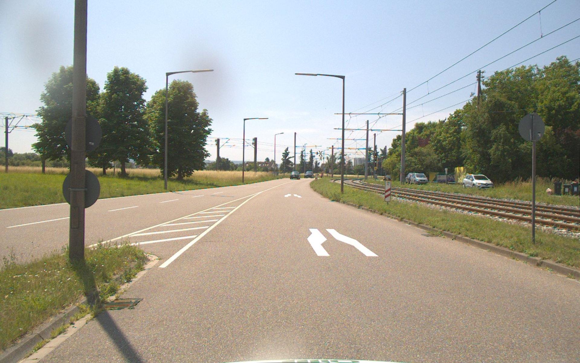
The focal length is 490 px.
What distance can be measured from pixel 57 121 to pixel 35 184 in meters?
19.2

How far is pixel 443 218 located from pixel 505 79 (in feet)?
138

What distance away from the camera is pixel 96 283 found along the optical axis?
6.45m

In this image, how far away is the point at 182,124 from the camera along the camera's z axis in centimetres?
5304

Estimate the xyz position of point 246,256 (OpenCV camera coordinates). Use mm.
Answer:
(-949, 1454, 9585)

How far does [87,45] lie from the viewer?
24.9ft

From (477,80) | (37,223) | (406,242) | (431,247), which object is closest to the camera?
(431,247)

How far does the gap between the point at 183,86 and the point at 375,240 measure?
45.3 metres

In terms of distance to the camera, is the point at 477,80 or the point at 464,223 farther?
the point at 477,80

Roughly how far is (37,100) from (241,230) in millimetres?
44943

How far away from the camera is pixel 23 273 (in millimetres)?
6645

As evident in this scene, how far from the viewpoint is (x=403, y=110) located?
173ft

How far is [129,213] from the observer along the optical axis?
18.4m

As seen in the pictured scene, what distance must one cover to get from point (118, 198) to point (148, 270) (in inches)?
801

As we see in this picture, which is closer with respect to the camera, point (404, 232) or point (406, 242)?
point (406, 242)

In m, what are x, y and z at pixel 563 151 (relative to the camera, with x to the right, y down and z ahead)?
(25.11, -2.45, 45.59)

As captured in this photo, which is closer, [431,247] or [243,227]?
[431,247]

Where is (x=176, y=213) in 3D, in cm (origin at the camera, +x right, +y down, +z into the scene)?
(-464, 131, 1910)

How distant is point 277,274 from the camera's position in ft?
25.6

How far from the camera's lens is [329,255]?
391 inches

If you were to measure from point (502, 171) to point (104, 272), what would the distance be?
155 feet

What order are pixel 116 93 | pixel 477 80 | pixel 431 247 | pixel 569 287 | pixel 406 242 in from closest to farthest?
pixel 569 287 < pixel 431 247 < pixel 406 242 < pixel 116 93 < pixel 477 80

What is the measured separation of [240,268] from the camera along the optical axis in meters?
8.38
